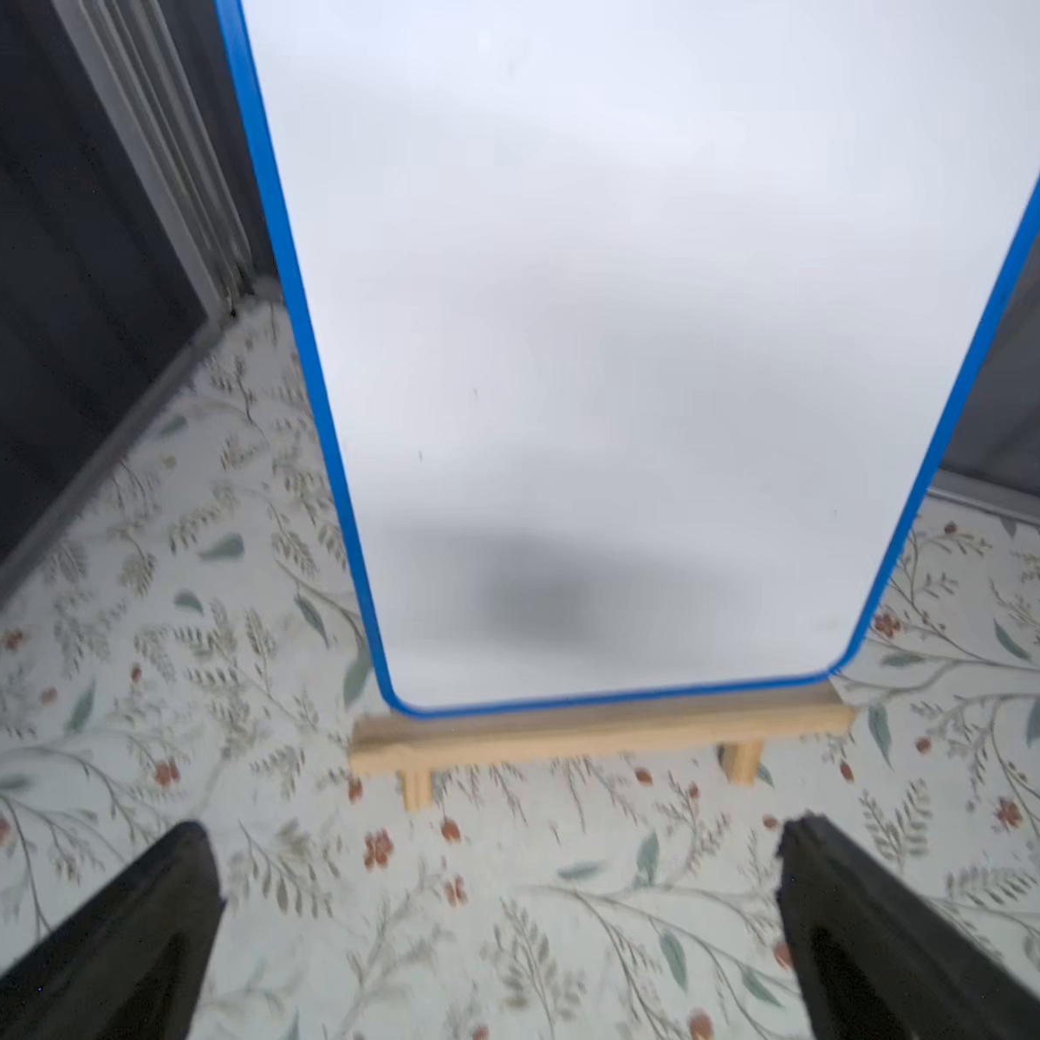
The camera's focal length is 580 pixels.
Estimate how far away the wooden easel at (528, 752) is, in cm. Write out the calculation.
Physical span ≈ 22.5 cm
Opposite edges: (350, 767), (848, 727)
Apparent span = √((848 − 350)² + (767 − 727)²) = 500 px
Distance from the camera = focal length × physical span / apparent span = 580 × 22.5 / 500 = 26.1 cm
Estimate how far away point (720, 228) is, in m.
0.16
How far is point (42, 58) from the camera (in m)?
0.37
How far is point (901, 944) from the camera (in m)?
0.07
